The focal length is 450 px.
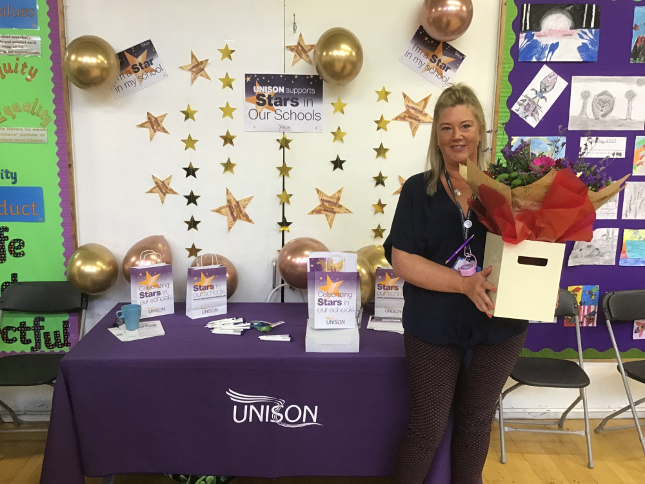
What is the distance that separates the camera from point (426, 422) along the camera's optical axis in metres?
1.54

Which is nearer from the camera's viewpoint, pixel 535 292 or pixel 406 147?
pixel 535 292

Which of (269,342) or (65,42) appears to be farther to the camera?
(65,42)

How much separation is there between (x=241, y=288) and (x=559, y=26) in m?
2.21

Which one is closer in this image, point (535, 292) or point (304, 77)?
point (535, 292)

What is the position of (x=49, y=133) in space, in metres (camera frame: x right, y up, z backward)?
(-1.43, 0.57, -2.35)

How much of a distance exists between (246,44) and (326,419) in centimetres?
187

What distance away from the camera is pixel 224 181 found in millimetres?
2451

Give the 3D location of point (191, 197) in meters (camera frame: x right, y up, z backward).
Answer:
(-0.71, 0.24, -2.45)

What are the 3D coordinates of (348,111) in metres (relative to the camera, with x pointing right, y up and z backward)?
(0.14, 0.70, -2.42)

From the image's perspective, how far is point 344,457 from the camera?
1.82 m

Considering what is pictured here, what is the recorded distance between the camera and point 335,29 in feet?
7.22

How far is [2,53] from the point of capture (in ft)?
7.49

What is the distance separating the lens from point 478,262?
149 centimetres

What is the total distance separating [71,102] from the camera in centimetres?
236

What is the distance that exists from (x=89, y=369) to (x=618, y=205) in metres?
2.75

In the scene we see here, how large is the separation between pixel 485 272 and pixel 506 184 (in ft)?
0.91

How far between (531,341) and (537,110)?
4.27ft

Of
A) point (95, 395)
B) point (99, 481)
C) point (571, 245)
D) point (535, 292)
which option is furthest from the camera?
point (571, 245)

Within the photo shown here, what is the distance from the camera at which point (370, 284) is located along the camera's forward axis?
7.27ft

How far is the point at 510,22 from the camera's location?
2.36 metres

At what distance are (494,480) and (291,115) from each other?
2.08 meters

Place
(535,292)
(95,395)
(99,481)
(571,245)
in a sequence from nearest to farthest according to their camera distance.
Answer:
(535,292) → (95,395) → (99,481) → (571,245)
